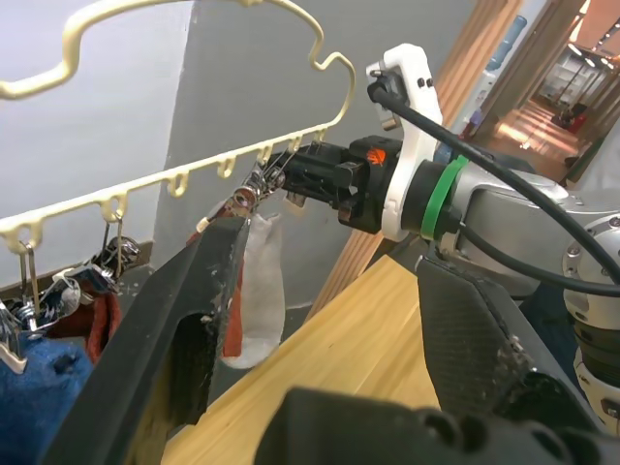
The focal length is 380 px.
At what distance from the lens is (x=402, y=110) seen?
192 millimetres

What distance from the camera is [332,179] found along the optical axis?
9.42 inches

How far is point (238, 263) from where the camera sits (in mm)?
84

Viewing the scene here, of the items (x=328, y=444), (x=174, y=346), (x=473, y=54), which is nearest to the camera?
(x=328, y=444)

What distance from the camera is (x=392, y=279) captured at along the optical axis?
23.60 inches

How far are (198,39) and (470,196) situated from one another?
2.710 ft

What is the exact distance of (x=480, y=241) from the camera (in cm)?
21.6

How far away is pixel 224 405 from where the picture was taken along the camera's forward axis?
1.248ft

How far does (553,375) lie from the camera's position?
61mm

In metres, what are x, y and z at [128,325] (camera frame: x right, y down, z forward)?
(-0.029, 0.015, 0.061)

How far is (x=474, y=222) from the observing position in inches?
8.72

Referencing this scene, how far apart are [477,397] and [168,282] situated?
6.0cm

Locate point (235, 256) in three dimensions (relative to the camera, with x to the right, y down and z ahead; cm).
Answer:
(-1.5, 0.5, 7.8)

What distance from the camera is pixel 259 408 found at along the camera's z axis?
384 mm

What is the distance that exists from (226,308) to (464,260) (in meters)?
0.20

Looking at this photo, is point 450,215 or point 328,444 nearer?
point 328,444

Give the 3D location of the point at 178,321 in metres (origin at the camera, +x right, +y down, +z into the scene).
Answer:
(-0.021, 0.014, 0.061)

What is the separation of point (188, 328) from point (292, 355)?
0.41 meters

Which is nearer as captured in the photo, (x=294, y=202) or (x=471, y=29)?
(x=294, y=202)

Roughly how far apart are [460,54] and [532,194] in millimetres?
399

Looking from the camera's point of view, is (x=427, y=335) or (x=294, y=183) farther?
(x=294, y=183)

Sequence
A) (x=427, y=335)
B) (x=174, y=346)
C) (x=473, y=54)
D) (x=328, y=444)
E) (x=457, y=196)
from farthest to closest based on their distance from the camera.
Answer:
(x=473, y=54), (x=457, y=196), (x=427, y=335), (x=174, y=346), (x=328, y=444)

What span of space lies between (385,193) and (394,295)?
0.35 m
